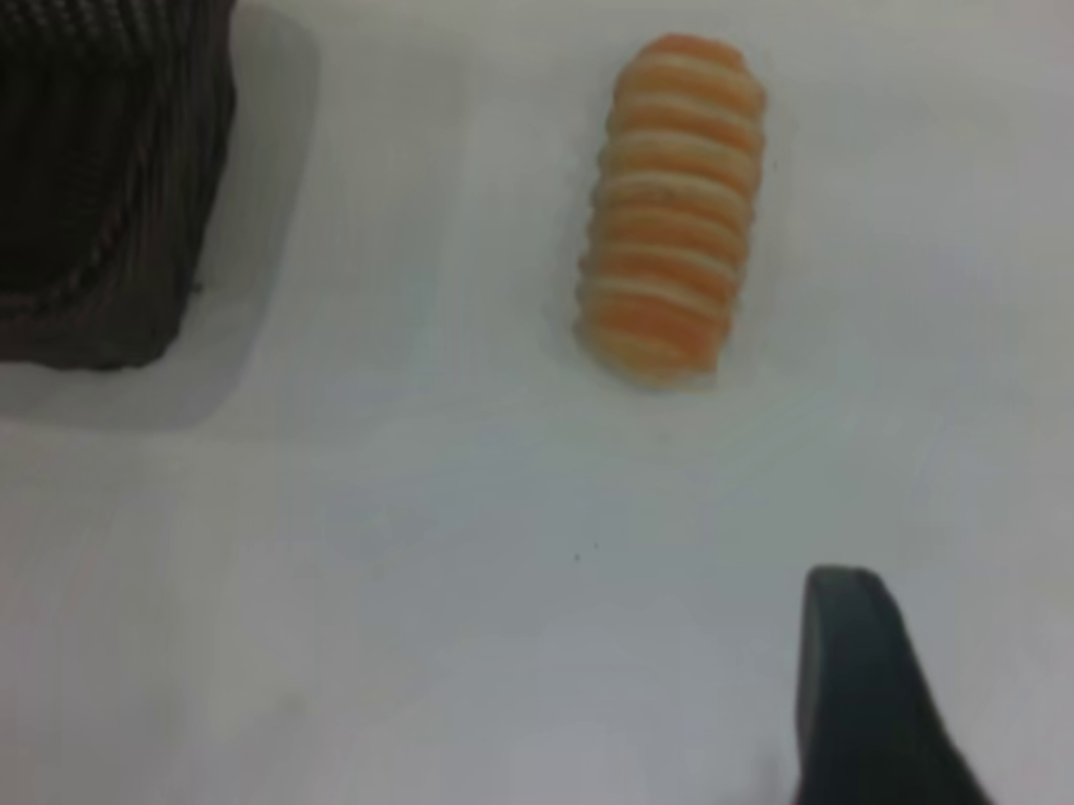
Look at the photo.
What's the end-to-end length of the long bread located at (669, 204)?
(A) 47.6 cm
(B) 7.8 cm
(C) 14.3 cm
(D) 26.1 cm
C
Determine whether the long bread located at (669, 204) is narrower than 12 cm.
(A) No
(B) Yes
B
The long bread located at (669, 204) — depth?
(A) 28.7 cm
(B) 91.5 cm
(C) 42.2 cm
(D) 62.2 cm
C
